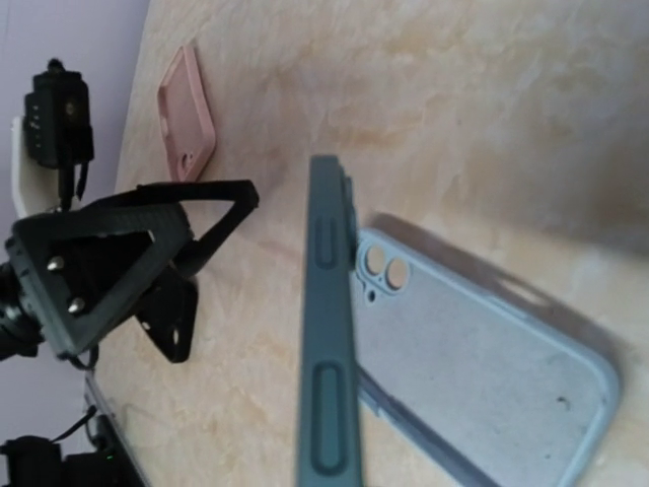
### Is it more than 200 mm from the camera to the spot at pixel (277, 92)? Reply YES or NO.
YES

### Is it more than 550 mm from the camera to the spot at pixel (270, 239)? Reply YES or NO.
NO

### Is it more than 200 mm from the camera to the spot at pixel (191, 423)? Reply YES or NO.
YES

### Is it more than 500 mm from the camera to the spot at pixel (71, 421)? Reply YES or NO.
YES

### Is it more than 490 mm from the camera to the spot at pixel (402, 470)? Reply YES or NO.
NO

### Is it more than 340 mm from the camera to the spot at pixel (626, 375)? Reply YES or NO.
NO

